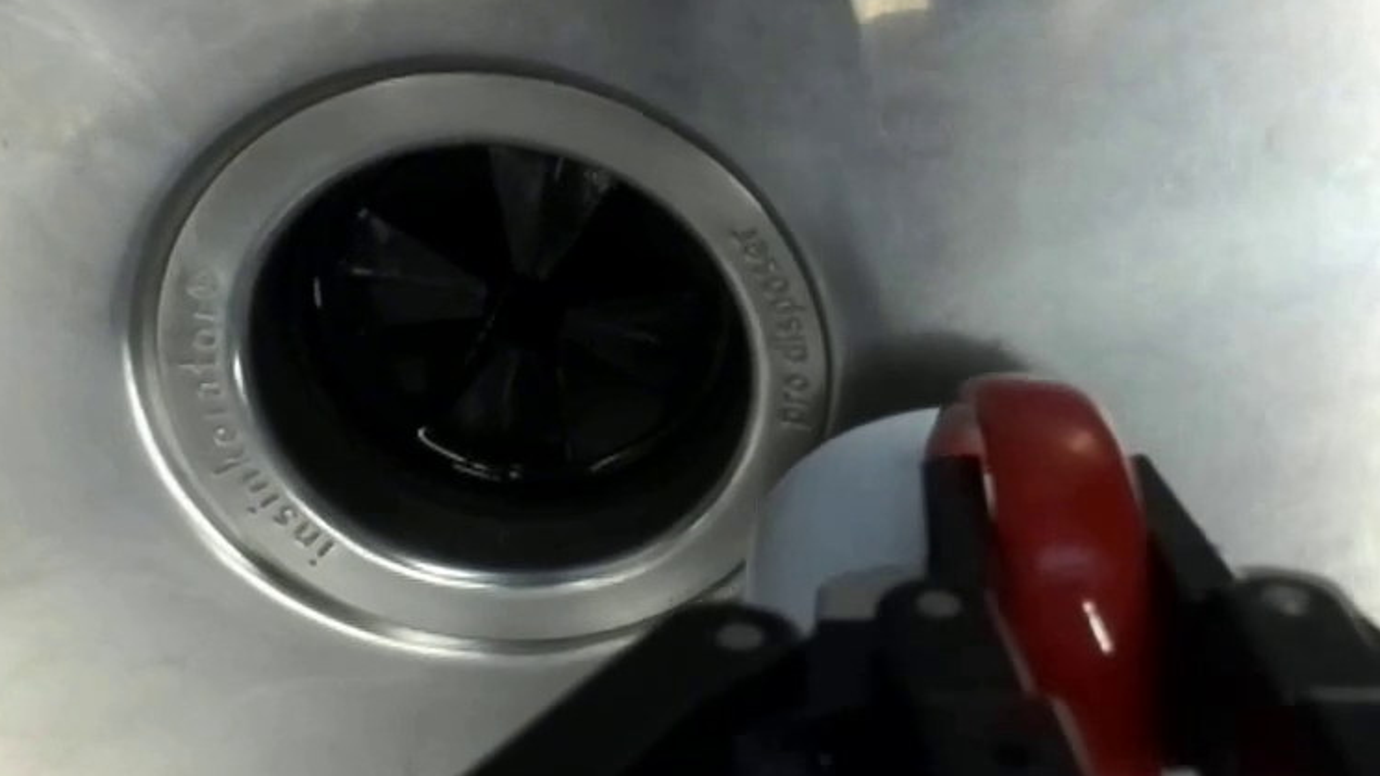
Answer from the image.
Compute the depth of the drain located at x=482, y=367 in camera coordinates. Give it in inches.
around 10.4 inches
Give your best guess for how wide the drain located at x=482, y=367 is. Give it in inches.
around 4.5 inches
